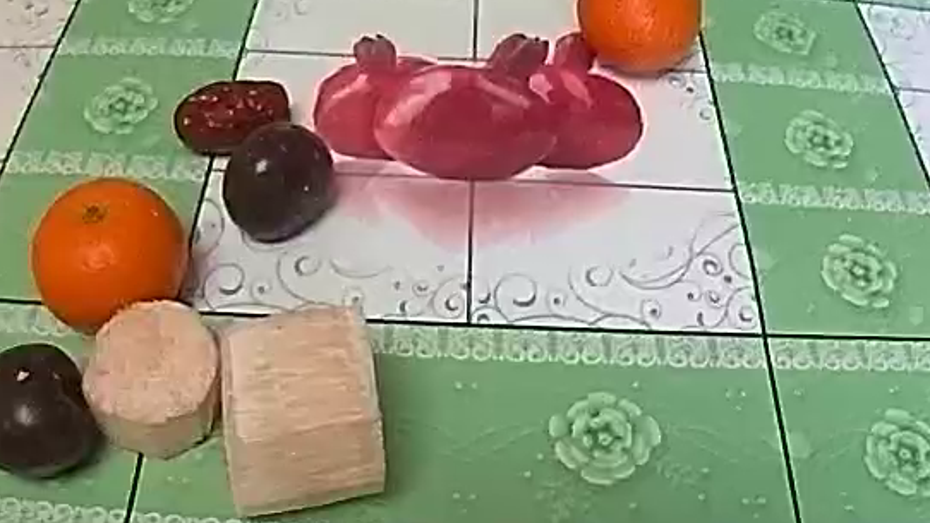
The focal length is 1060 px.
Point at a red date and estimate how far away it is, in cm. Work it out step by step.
Position in the image: (213, 114)
Endpoints: (179, 138), (278, 83)
Apparent size = sqrt((278 - 179)**2 + (138 - 83)**2) = 113 px
Actual size ~ 2.9 cm
Depth = focal length * actual size / apparent size = 1060 * 2.9 / 113 = 27.2 cm
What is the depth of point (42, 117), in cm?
27.3
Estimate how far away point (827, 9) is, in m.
0.323
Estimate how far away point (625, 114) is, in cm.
28.4
